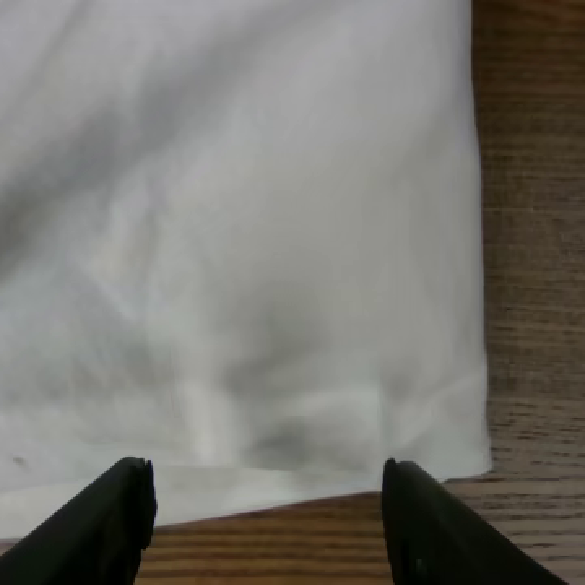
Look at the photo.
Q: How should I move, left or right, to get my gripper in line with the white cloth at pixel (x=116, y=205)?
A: left
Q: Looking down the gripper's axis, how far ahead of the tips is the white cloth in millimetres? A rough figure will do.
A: about 58 mm
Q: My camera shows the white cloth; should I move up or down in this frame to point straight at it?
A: up
